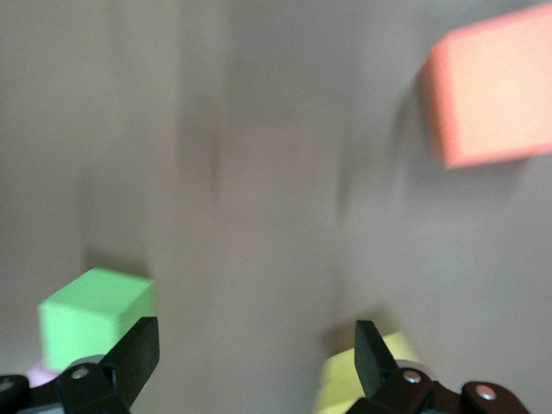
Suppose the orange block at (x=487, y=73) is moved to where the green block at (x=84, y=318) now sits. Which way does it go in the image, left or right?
left
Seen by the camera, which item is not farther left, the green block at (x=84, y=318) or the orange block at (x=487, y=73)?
the orange block
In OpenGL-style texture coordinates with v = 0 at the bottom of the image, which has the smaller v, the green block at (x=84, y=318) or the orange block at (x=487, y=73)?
the green block
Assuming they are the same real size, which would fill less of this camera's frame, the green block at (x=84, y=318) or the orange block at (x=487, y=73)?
the green block
